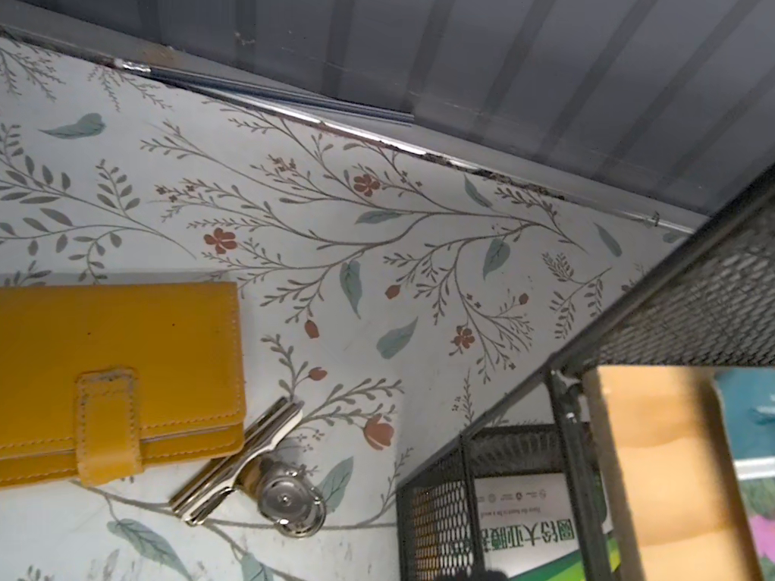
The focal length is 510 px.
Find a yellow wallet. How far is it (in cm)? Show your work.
Location: (90, 381)
Opposite edges: (82, 286), (94, 484)
Apparent span = √((94 - 82)² + (484 - 286)²) = 198 px
True span ≈ 8.1 cm
Distance = focal length × true span / apparent span = 510 × 8.1 / 198 = 20.9 cm
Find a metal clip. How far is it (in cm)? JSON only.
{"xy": [255, 478], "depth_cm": 23.0}
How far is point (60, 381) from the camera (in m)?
0.208
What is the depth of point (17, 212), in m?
0.245
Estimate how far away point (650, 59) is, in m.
0.340
